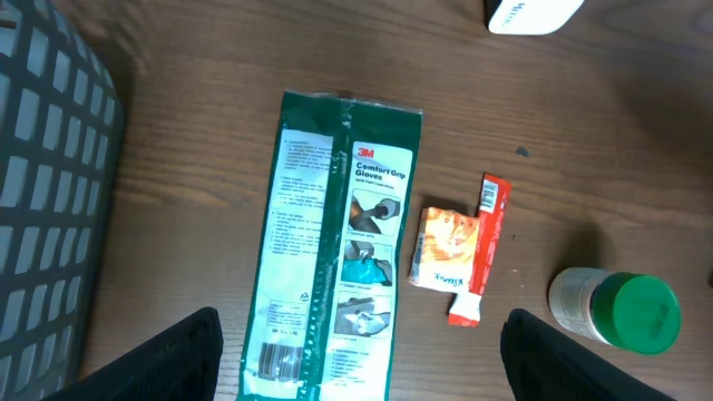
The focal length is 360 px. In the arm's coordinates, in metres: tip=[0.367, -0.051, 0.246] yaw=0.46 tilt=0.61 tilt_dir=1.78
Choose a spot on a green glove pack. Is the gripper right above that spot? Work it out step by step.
Green glove pack: pixel (318, 350)
Spot straight below the gripper: (311, 272)
Error right in the picture ≈ 0.007 m
Error up in the picture ≈ -0.068 m
Picture right, in the arm's axes = (cos(yaw), sin(yaw)) = (cos(0.46), sin(0.46)) = (0.896, 0.444)
Picture up, in the arm's axes = (-sin(yaw), cos(yaw)) = (-0.444, 0.896)
Move = error right × picture right + error up × picture up = 0.007 × (0.896, 0.444) + (-0.068) × (-0.444, 0.896) = (0.036, -0.058) m
New position = tip + move = (0.367, -0.051) + (0.036, -0.058) = (0.403, -0.109) m
Length of the move = √(0.036² + (-0.058)²) = 0.068 m
Lined up (within 0.02 m)? 0.068 ≥ 0.02, so no
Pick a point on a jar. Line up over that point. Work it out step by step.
Jar: pixel (617, 307)
Spot straight below the gripper: (311, 272)
Error right in the picture ≈ 0.247 m
Error up in the picture ≈ -0.025 m
Picture right, in the arm's axes = (cos(yaw), sin(yaw)) = (cos(0.46), sin(0.46)) = (0.896, 0.444)
Picture up, in the arm's axes = (-sin(yaw), cos(yaw)) = (-0.444, 0.896)
Move = error right × picture right + error up × picture up = 0.247 × (0.896, 0.444) + (-0.025) × (-0.444, 0.896) = (0.232, 0.087) m
New position = tip + move = (0.367, -0.051) + (0.232, 0.087) = (0.599, 0.036) m
Length of the move = √(0.232² + 0.087²) = 0.248 m
Lined up already (within 0.02 m)? 0.248 ≥ 0.02, so no
